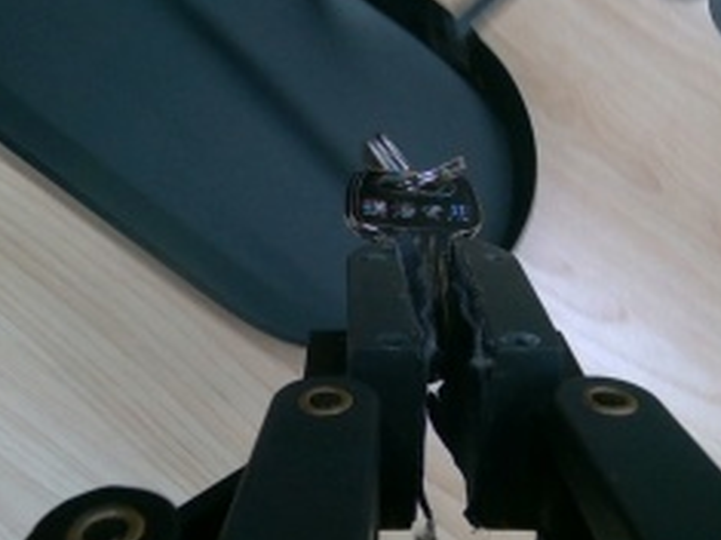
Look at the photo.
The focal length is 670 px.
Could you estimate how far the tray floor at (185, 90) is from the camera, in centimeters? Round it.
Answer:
29 centimeters, roughly.
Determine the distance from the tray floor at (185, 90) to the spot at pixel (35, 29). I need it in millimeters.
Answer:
About 71 millimeters, straight-line.
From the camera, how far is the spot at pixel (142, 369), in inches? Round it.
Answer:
The camera is 11 inches from the spot at pixel (142, 369).
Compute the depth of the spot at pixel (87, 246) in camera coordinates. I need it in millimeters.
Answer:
287 millimeters from the camera.
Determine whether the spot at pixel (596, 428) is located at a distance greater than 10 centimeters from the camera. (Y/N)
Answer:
N
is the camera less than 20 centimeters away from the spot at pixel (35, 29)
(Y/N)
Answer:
N
